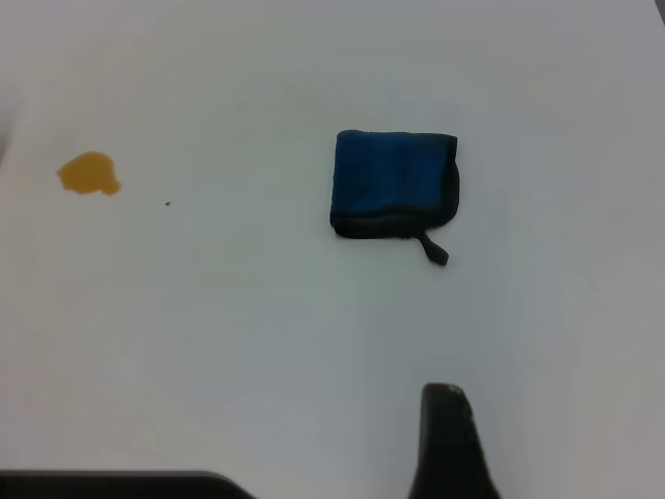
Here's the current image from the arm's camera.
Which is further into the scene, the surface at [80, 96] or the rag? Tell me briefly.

The surface at [80, 96] lies farther out.

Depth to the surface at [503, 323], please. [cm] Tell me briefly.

I'd estimate 51.3 centimetres.

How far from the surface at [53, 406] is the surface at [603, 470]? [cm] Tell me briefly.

About 41.2 centimetres apart.

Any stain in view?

Yes.

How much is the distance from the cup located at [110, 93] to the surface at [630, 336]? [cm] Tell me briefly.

I can't see the cup here.

